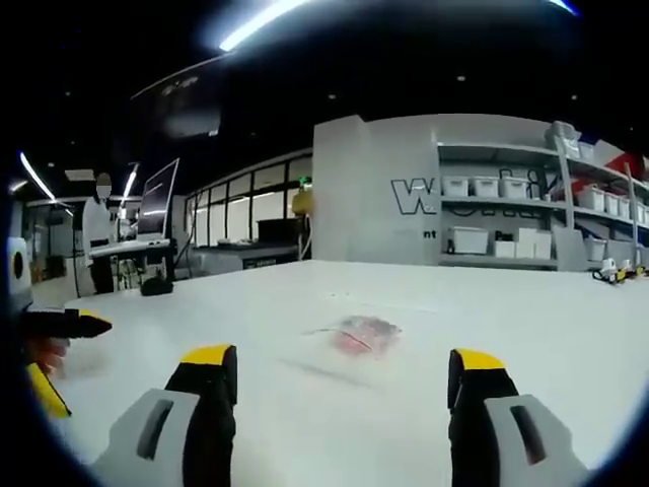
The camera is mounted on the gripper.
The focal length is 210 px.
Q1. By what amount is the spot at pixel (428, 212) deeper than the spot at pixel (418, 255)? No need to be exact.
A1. 1.2 metres.

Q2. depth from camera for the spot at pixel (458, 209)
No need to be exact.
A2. 2.2 metres.

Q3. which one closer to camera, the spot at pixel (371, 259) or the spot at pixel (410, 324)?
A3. The spot at pixel (410, 324).

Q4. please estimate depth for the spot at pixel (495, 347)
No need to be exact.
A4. 0.2 metres.

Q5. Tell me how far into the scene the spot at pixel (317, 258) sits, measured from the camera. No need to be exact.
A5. 2.9 metres.

